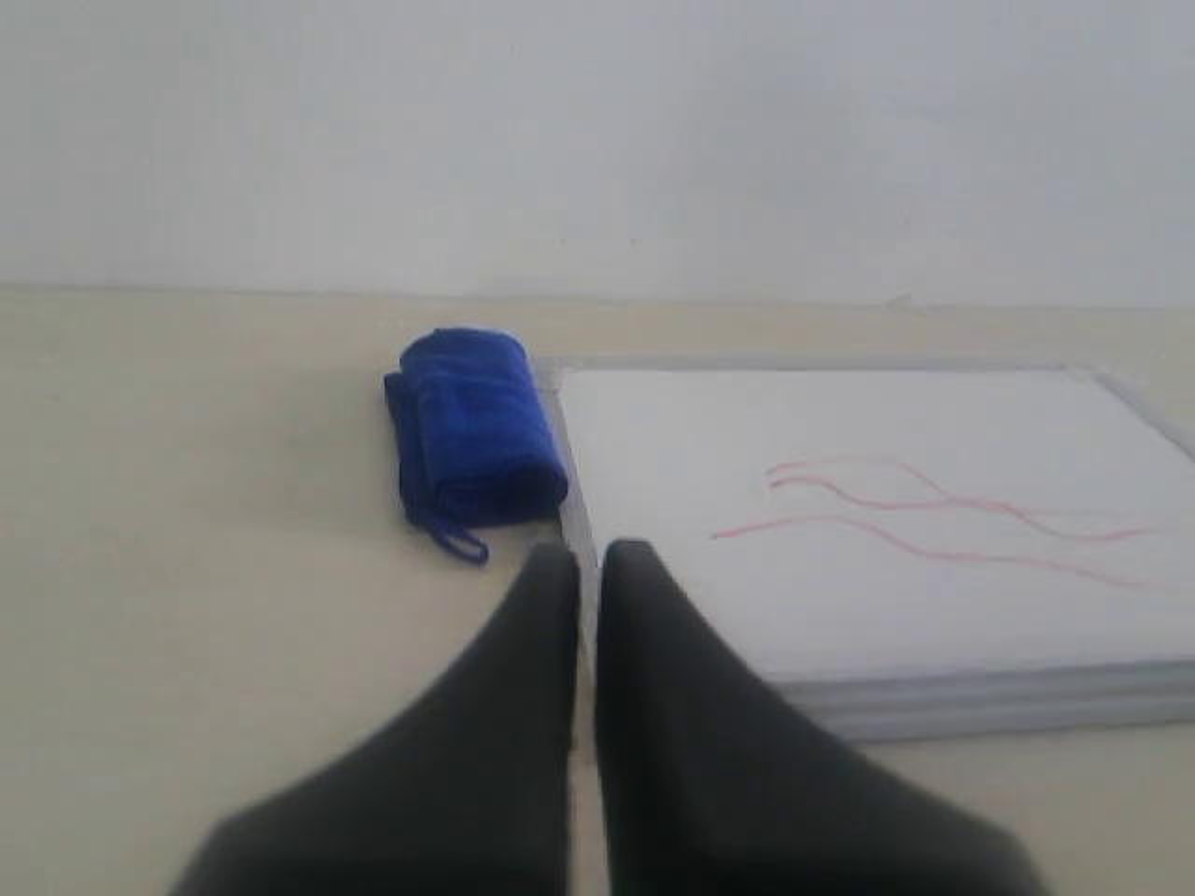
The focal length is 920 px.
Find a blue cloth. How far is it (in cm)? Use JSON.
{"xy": [475, 445], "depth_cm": 44.8}
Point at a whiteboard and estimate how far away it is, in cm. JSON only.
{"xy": [880, 523], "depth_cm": 47.4}
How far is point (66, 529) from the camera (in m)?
0.43
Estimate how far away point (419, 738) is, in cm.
7.4
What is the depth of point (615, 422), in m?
0.54
